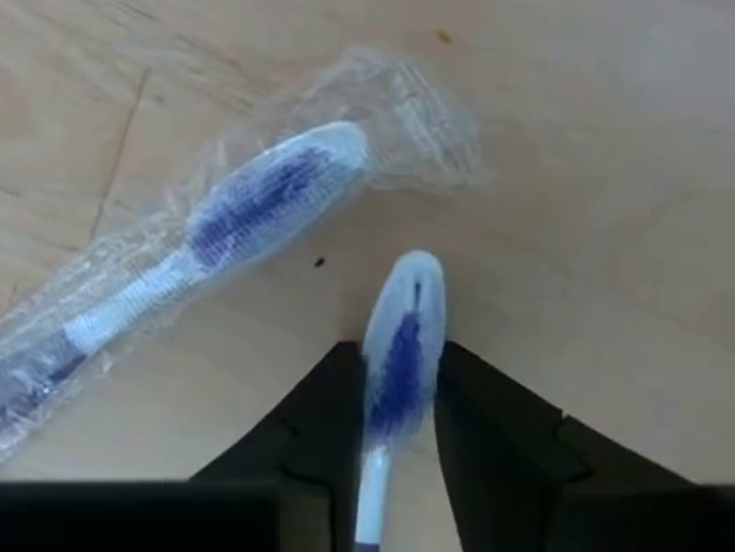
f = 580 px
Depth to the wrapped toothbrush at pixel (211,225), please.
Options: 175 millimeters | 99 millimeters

99 millimeters

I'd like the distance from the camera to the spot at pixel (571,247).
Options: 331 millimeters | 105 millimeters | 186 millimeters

105 millimeters

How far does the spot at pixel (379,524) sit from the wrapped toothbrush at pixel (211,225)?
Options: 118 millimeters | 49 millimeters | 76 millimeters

76 millimeters

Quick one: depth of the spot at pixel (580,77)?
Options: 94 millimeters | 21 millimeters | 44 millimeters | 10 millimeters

94 millimeters

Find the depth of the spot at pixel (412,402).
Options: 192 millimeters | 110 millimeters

110 millimeters

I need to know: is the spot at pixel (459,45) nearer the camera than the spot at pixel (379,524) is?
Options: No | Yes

Yes

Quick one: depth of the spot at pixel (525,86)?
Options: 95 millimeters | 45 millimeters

95 millimeters

